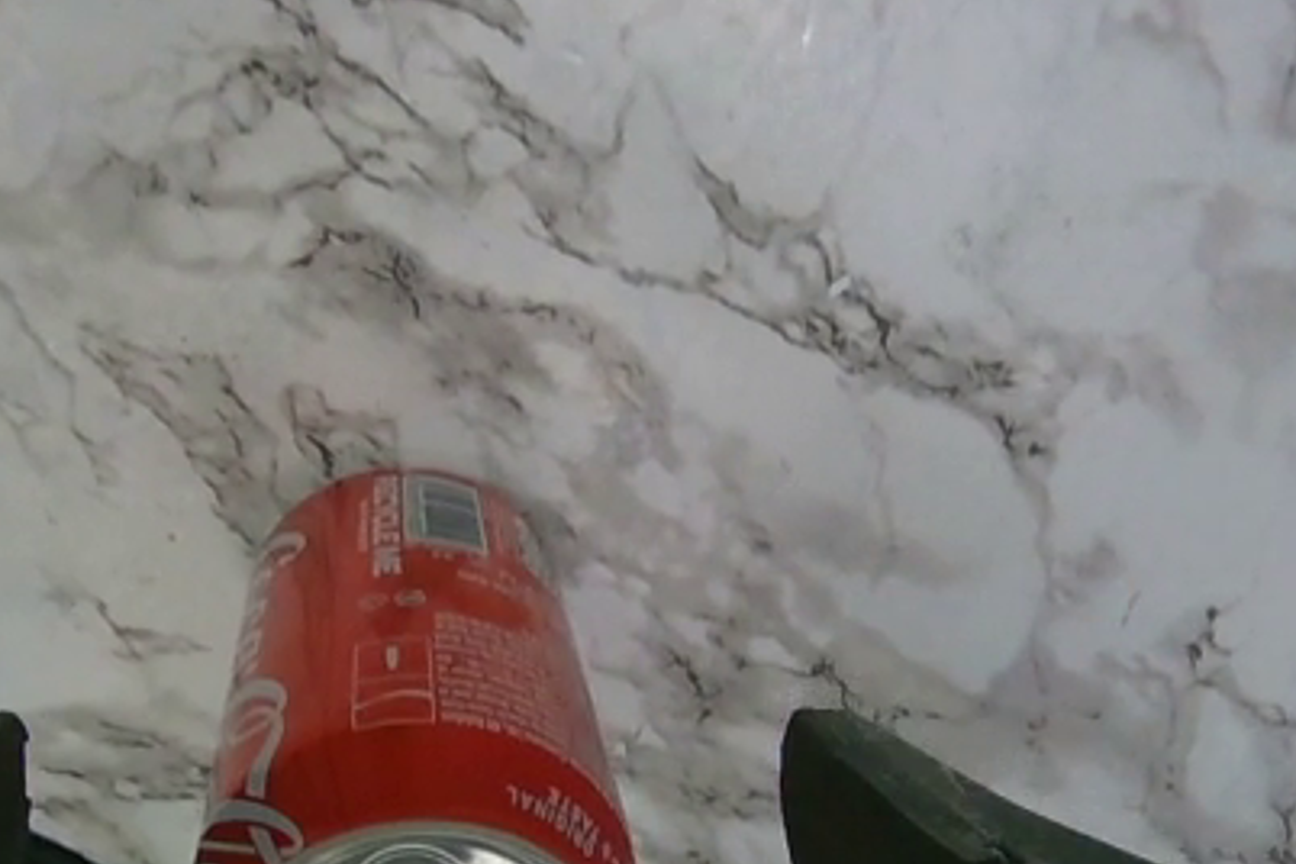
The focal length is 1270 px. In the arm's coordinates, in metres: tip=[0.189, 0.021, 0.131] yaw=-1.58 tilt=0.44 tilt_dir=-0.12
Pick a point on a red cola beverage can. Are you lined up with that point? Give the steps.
Red cola beverage can: at (417, 862)
Spot straight below the gripper: (387, 409)
Offset right in the image ≈ 0.001 m
Offset up in the image ≈ -0.025 m
Image right, in the arm's axes = (cos(yaw), sin(yaw)) = (cos(-1.58), sin(-1.58)) = (-0.009, -1.000)
Image up, in the arm's axes = (-sin(yaw), cos(yaw)) = (1.000, -0.009)
Move = offset right * image right + offset up * image up = 0.001 * (-0.009, -1.000) + (-0.025) * (1.000, -0.009) = (-0.025, -0.001) m
New position = tip + move = (0.189, 0.021) + (-0.025, -0.001) = (0.164, 0.020) m
Length of the move = sqrt((-0.025)^2 + (-0.001)^2) = 0.025 m
Lined up (within 0.02 m)? 0.025 >= 0.02, so no
